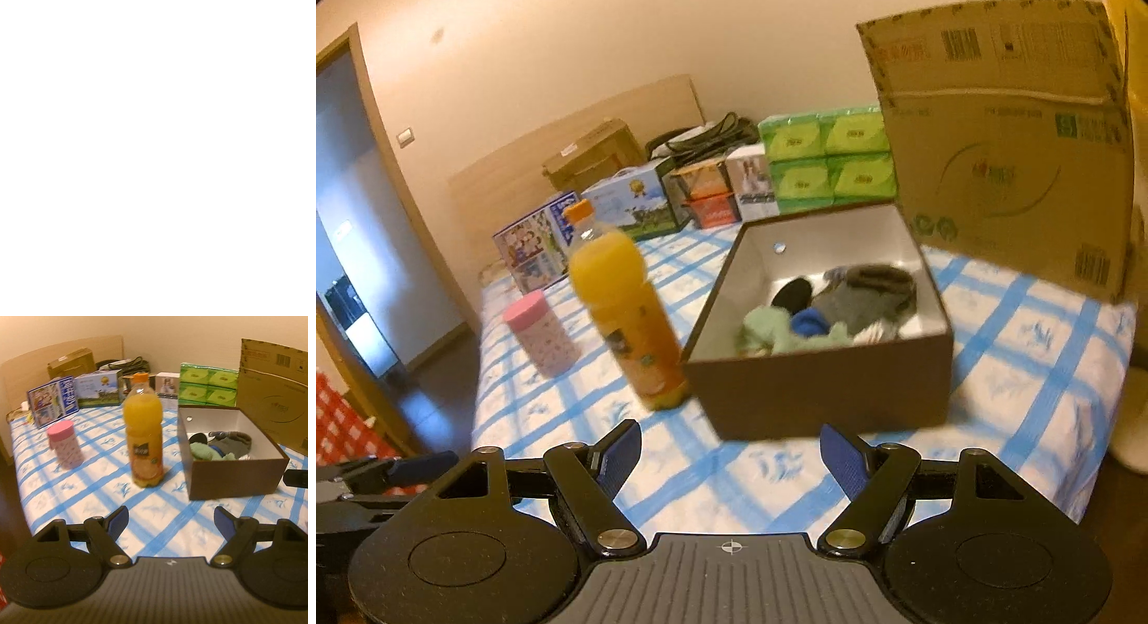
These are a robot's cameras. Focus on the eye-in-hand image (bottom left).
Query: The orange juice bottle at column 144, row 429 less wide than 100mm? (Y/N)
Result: Y
